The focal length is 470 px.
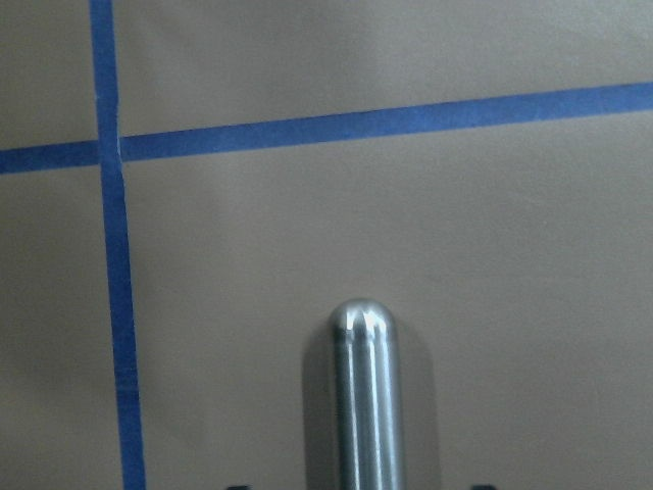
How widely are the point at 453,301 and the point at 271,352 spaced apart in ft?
0.228

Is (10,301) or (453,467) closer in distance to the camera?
(453,467)

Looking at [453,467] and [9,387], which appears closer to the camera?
[453,467]

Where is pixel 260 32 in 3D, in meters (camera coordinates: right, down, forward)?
(-0.025, -0.081, 0.178)

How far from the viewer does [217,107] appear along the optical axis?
0.592 feet

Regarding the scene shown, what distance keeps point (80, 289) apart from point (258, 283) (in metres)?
0.073

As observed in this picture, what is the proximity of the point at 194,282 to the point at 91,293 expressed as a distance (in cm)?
4.3

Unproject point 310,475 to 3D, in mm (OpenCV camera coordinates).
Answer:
(-6, 85, 177)

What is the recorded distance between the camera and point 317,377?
176 millimetres

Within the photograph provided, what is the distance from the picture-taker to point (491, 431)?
0.168 metres

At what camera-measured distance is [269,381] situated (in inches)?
7.04

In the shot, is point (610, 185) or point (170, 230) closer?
point (610, 185)

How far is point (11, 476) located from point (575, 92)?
0.863ft

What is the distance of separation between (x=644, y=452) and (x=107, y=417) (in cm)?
19.8

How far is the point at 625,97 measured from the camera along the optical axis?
0.161m

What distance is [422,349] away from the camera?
0.171 meters

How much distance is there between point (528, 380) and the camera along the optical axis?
167 mm

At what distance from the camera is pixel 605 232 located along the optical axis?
163 mm

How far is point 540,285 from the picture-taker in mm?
166

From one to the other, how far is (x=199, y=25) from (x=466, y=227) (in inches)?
4.96

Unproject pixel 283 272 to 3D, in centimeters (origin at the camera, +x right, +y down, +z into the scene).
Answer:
(-1.6, 0.9, 17.8)
